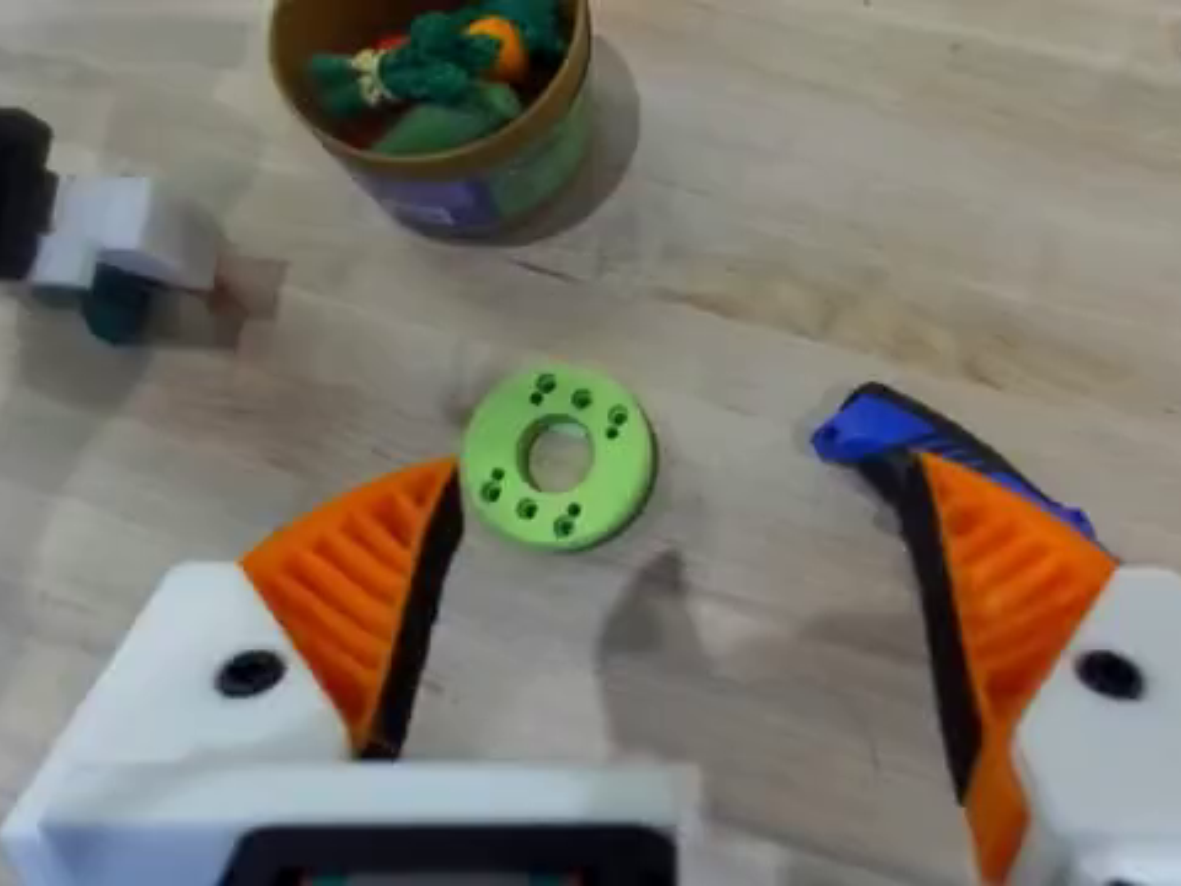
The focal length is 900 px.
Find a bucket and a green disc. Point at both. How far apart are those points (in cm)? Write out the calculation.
Bucket: at (468, 188), depth: about 40.1 cm
Green disc: at (552, 395), depth: about 42.7 cm
Gap across the image: about 9.7 cm
Depth gap = 42.7 - 40.1 = 2.6 cm
Straight-line distance = sqrt(gap across the image^2 + depth gap^2) = sqrt(9.7^2 + 2.6^2) = 10.0 cm
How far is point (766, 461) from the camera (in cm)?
43.2
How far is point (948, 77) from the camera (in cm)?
47.2
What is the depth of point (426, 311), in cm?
46.5
